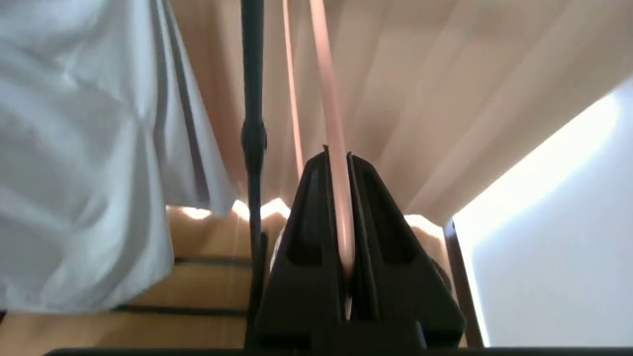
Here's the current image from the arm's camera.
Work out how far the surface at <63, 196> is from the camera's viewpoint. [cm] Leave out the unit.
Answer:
40.9
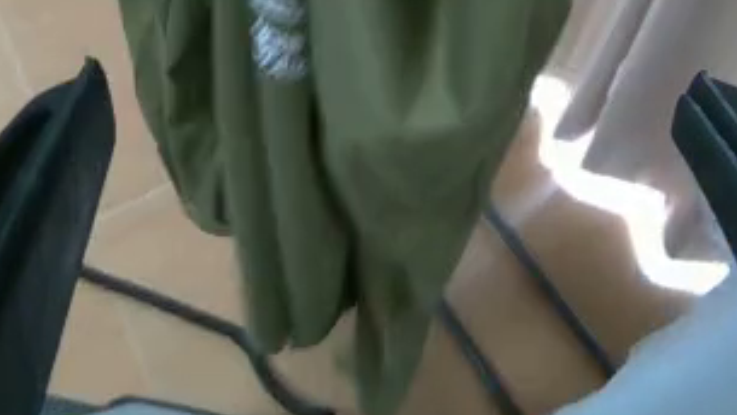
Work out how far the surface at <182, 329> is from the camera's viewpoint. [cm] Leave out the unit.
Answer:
124.4
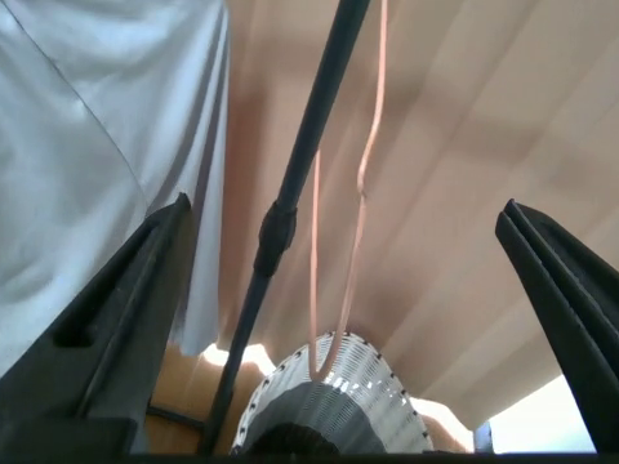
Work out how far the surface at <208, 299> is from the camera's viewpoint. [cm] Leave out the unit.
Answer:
70.7
